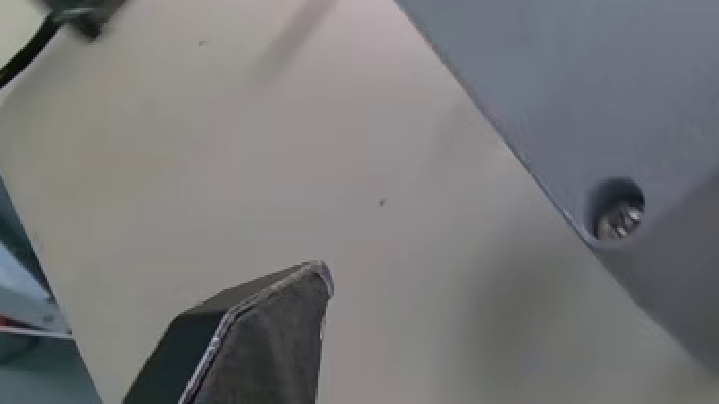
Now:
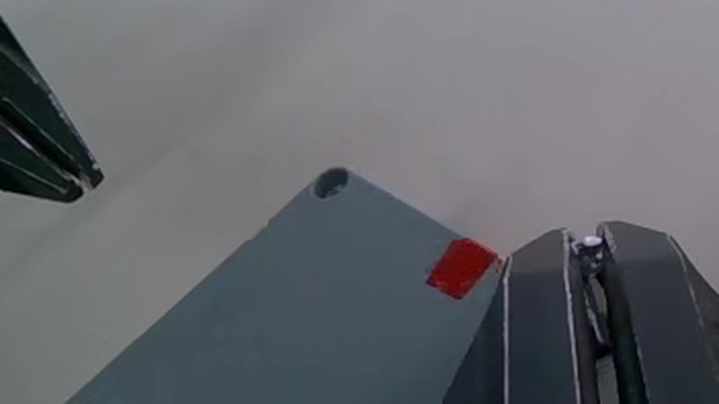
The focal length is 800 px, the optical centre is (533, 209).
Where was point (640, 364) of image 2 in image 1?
on the gripper
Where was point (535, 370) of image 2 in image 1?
on the gripper
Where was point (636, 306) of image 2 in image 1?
on the gripper
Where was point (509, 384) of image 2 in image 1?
on the gripper
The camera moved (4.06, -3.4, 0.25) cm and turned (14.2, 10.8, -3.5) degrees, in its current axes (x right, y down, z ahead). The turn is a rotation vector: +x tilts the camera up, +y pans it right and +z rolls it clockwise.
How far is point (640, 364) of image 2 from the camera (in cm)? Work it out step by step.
In image 1: it moves with the camera, so can't triangulate
Depth by eye ≈ 6.9 cm
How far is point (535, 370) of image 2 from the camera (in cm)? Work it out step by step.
In image 1: it moves with the camera, so can't triangulate
Depth by eye ≈ 7.2 cm
